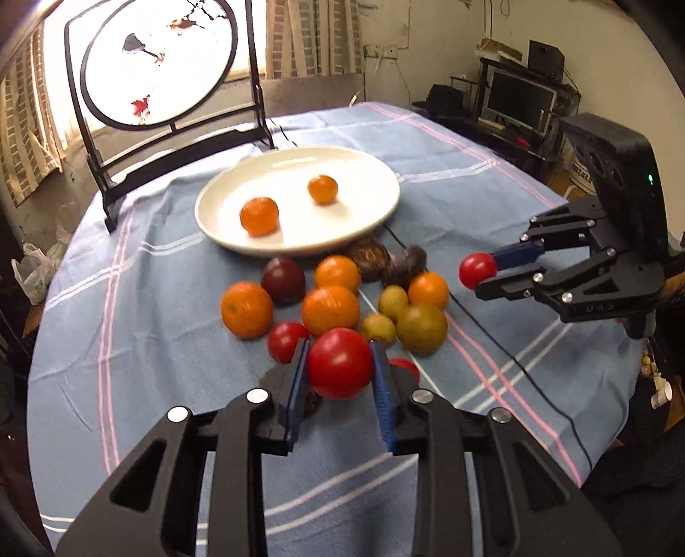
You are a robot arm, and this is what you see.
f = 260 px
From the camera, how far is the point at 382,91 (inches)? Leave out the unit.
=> 42.7
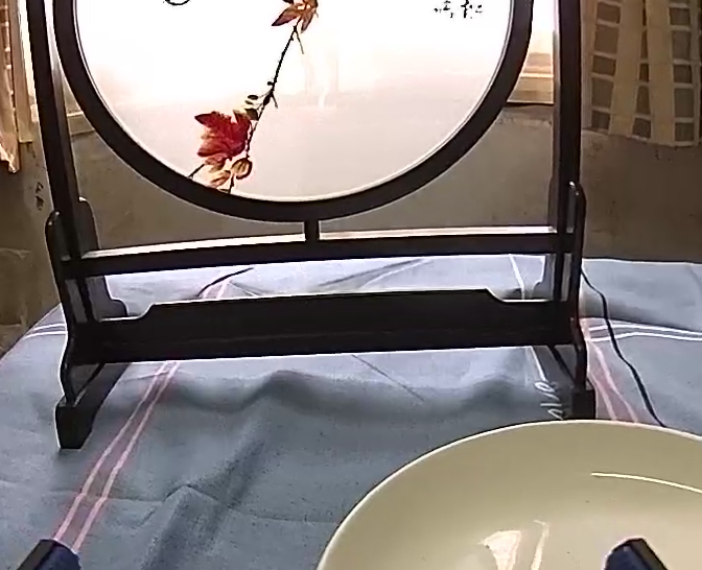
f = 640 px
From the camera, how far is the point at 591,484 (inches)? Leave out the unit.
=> 12.1
